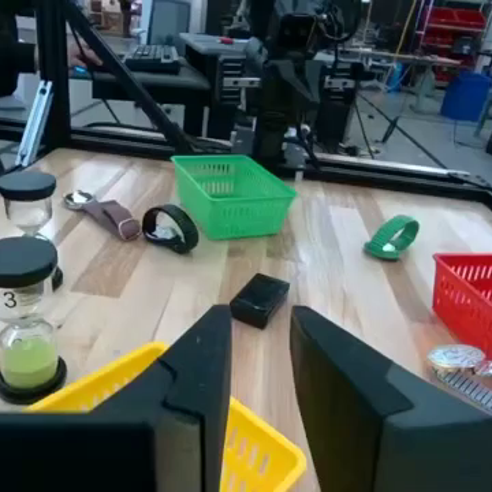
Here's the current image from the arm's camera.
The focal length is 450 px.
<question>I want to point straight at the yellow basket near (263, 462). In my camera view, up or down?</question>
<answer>Down from the camera's view.</answer>
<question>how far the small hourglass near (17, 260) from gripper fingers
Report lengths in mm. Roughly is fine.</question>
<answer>About 190 millimetres straight-line.</answer>
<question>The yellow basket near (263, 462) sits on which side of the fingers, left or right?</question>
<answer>Right, no doubt.</answer>
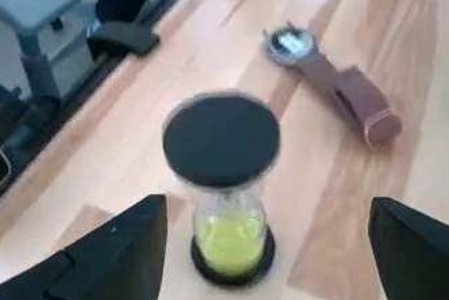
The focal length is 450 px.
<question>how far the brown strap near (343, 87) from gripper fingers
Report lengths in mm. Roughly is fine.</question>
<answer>About 203 millimetres straight-line.</answer>
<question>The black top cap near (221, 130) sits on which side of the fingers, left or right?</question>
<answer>Left, no doubt.</answer>
